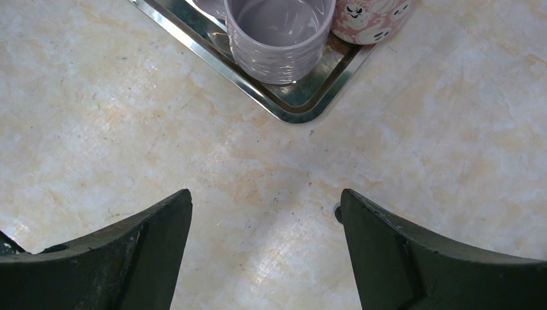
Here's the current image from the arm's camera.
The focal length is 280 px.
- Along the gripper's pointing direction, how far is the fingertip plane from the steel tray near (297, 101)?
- Measured along the approach axis, the fingertips are short of the steel tray by 16.3cm.
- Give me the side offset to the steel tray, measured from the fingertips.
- Seen from the wrist camera, the steel tray is offset from the fingertips by 3.0cm right.
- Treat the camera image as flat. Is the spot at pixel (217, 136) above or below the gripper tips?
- In the camera image, the spot at pixel (217, 136) is above the gripper tips.
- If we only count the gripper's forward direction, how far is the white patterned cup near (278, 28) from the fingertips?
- Projected onto the approach axis, the distance from the fingertips to the white patterned cup near (278, 28) comes to 22.4cm.
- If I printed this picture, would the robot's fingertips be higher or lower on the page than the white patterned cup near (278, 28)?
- The robot's fingertips are lower in the picture.
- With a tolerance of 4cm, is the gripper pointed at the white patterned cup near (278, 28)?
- Yep.
